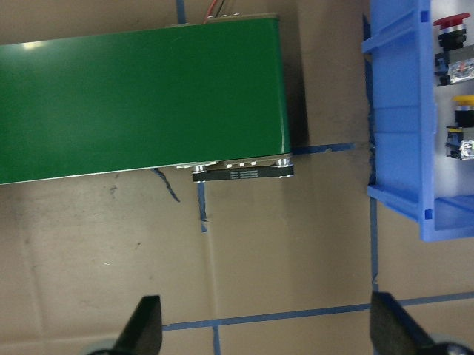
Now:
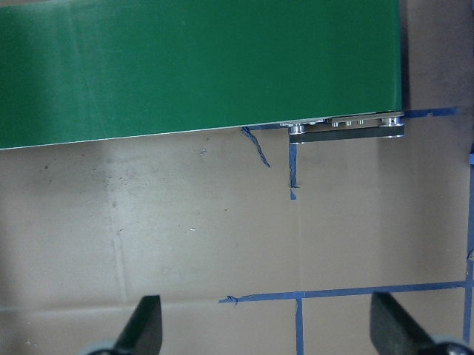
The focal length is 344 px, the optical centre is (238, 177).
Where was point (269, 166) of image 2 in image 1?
[179, 201]
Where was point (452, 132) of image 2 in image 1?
[350, 166]
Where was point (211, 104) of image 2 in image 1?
[107, 149]
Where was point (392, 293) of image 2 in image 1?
[303, 317]
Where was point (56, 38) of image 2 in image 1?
out of view
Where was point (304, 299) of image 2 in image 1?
[220, 327]
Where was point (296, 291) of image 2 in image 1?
[212, 319]
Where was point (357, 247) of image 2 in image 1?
[267, 275]
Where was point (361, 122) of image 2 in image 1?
[253, 163]
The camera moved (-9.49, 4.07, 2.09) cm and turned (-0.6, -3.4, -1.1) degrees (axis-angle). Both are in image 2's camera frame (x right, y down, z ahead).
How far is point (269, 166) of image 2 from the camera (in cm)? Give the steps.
In image 1: (179, 201)
Lens distortion: small
Corrected for the turn = (179, 201) rotated by (0.6, 3.4, 1.1) degrees = (199, 196)
Disparity in x = 199 - 269 = -70 px
Pixels from centre = 199 - 238 = -39 px
Depth = (focal length * move right - pixels from centre * move ahead) / disparity = (344 * (-9.49) - (-39) * 2.09) / (-70) = (-3264.56 - (-81.51)) / (-70) = -3183.05 / (-70) = 45.5 cm
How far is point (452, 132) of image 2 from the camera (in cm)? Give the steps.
In image 1: (350, 166)
Lens distortion: small
Corrected for the turn = (350, 166) rotated by (0.6, 3.4, 1.1) degrees = (373, 165)
Disparity in x = 373 - 452 = -79 px
Pixels from centre = 373 - 238 = 135 px
Depth = (focal length * move right - pixels from centre * move ahead) / disparity = (344 * (-9.49) - 135 * 2.09) / (-79) = (-3264.56 - 282.15) / (-79) = -3546.71 / (-79) = 44.9 cm
